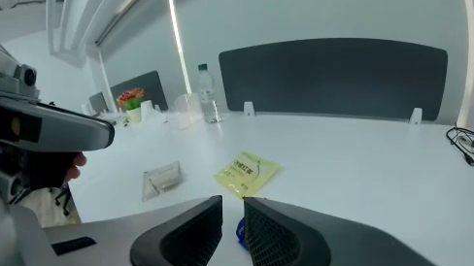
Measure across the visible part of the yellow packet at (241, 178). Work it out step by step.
Real span ≈ 9.1 cm
Opposite edges: (229, 191), (262, 158)
Span in pixels = sqrt((262 - 229)^2 + (191 - 158)^2) = 47 px
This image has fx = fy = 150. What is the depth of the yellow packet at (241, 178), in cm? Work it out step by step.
Depth = focal length * real span / span in pixels = 150 * 9.1 / 47 = 29.0 cm
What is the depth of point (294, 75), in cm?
42.7
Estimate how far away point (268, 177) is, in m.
0.256
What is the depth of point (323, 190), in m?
0.207
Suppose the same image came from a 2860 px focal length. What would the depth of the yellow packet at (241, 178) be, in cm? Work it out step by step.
Depth = focal length * real span / span in pixels = 2860 * 9.1 / 47 = 553.7 cm
